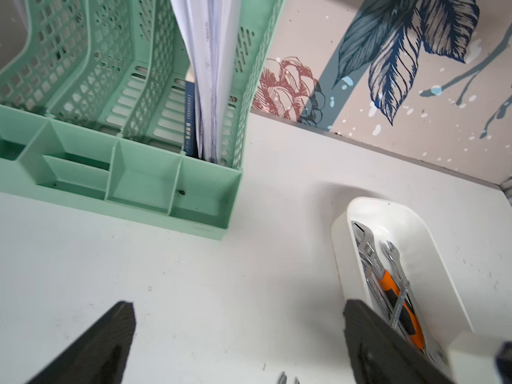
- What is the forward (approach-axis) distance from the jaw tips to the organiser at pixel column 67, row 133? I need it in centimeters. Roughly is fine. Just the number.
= 23
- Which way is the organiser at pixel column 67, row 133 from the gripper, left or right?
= left
